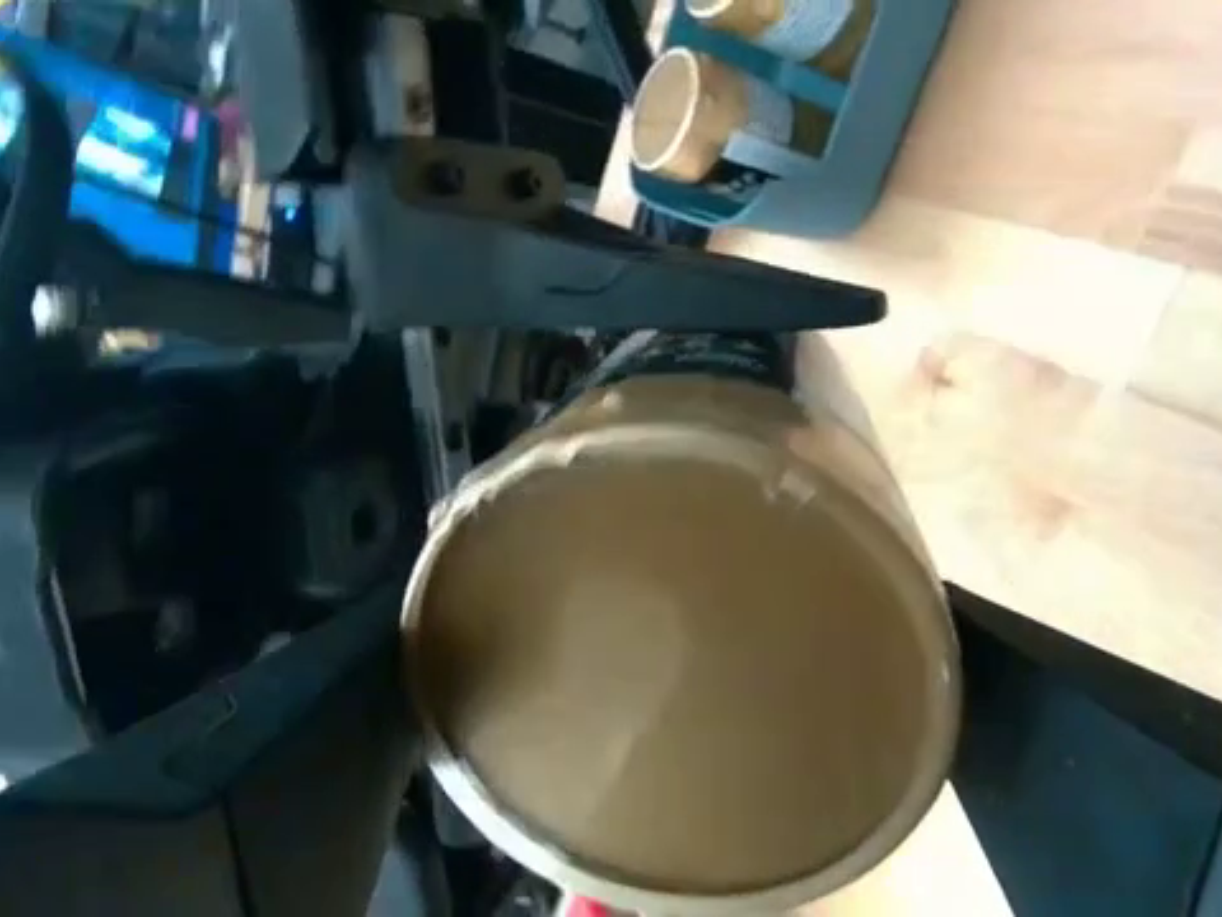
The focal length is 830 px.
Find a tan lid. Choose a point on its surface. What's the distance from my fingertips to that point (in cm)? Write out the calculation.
Where the fingertips would meet: at (689, 611), depth: about 11.0 cm
Tan lid: at (683, 661), depth: about 8.1 cm
Ahead = object depth - fingertip depth = 8.1 - 11.0 = -2.9 cm
Right of the fingertips: about -0.3 cm
Down from the fingertips: about 0.0 cm
Straight-line distance = sqrt(ahead^2 + right^2 + down^2) = sqrt((-2.9)^2 + (-0.3)^2 + 0.0^2) = 2.9 cm
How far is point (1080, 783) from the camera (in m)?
0.075
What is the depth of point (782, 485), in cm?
7.6
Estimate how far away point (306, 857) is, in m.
0.067
